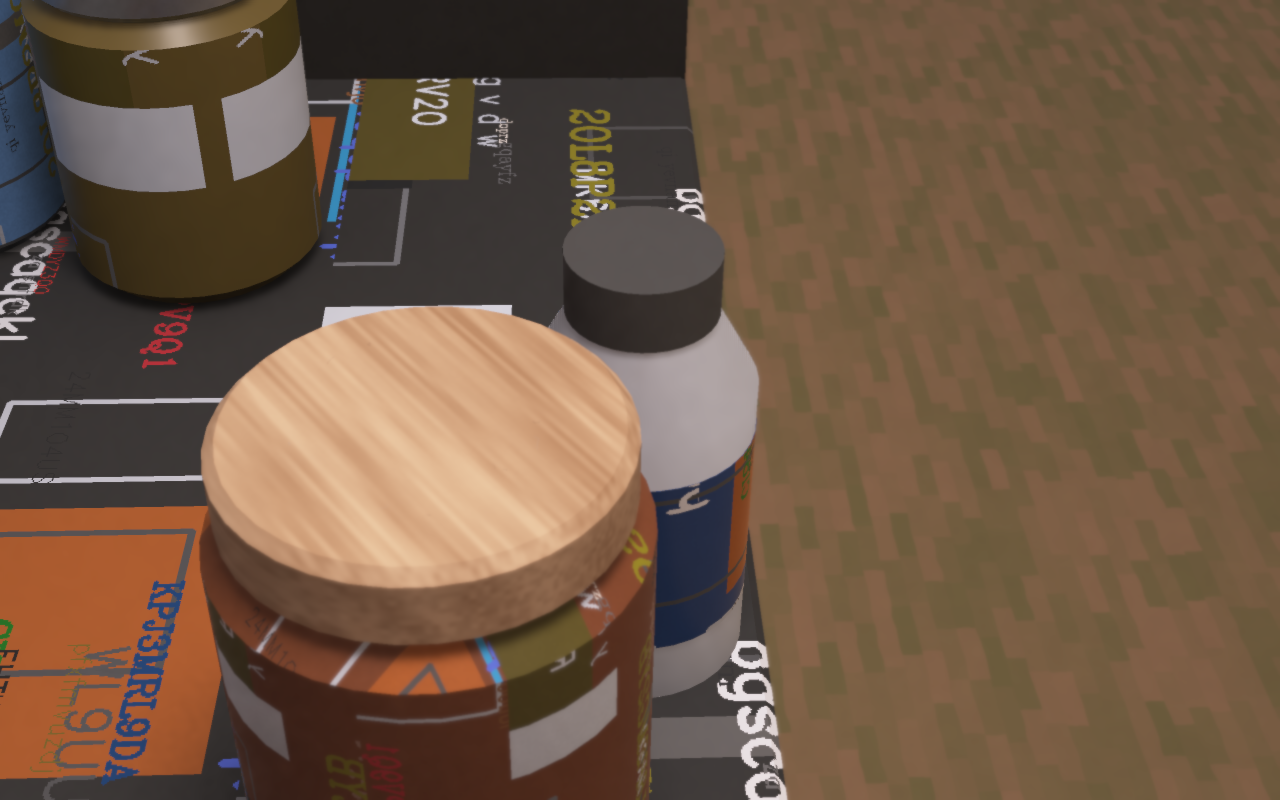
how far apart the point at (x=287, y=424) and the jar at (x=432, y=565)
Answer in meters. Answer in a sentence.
The distance from the point at (x=287, y=424) to the jar at (x=432, y=565) is 0.038 metres.
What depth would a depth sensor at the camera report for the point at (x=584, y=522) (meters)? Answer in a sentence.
The estimated depth of the point at (x=584, y=522) from the camera is 0.233 metres.
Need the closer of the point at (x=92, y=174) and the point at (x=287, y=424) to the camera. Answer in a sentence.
Of the point at (x=287, y=424) and the point at (x=92, y=174), the one nearer the lens is the point at (x=287, y=424).
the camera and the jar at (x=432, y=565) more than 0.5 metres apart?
no
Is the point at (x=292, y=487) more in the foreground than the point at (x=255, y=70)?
yes
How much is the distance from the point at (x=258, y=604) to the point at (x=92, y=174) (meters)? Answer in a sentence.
Taking depth into account, the point at (x=258, y=604) and the point at (x=92, y=174) are 0.229 metres apart.
